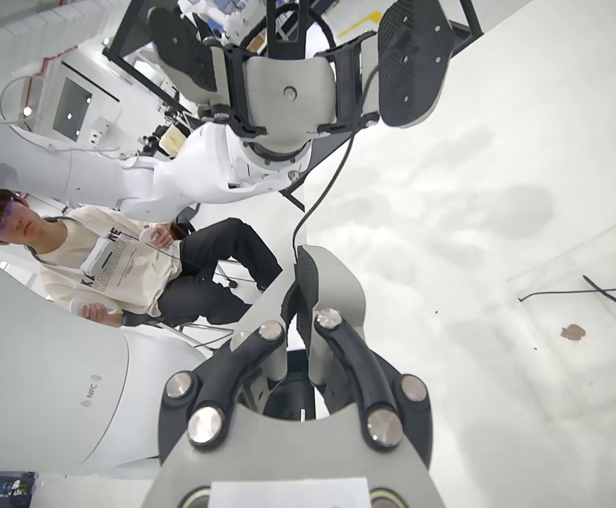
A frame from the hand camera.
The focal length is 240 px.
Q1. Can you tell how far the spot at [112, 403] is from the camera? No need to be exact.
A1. 311 mm

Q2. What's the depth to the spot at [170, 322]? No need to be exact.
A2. 936 mm

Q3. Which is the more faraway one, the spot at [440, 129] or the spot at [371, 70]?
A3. the spot at [440, 129]

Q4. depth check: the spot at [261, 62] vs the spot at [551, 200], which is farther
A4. the spot at [551, 200]

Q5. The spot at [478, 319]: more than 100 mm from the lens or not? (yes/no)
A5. yes

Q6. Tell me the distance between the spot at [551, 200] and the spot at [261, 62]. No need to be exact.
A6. 261 mm

